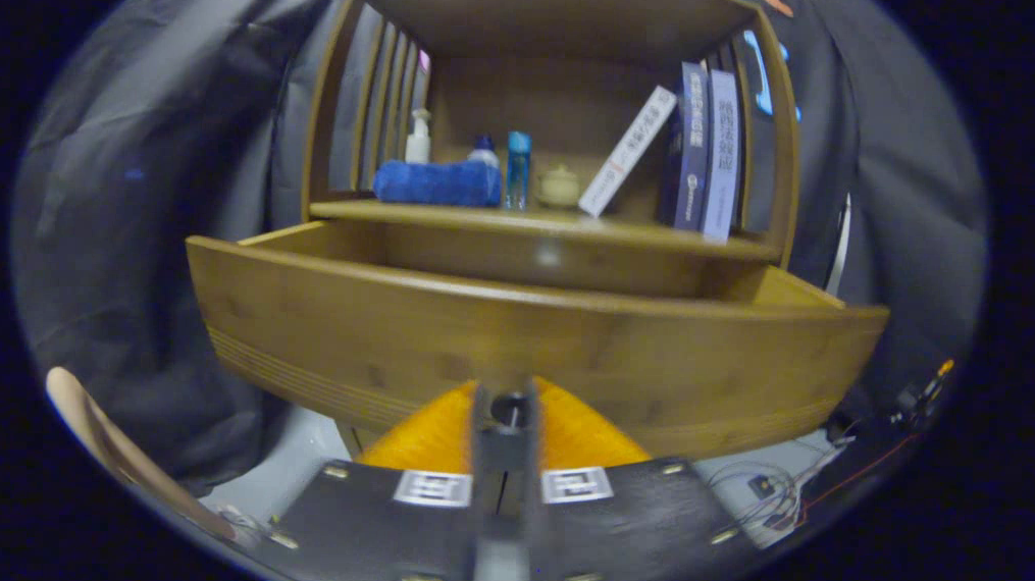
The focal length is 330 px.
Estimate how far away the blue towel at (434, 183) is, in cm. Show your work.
True size ≈ 16.9 cm
Opposite edges: (373, 183), (502, 183)
Apparent size = 502 − 373 = 129 px
Depth = focal length × true size / apparent size = 330 × 16.9 / 129 = 43.2 cm
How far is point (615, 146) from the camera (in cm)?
58.9
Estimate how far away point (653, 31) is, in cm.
37.6
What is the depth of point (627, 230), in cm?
33.7
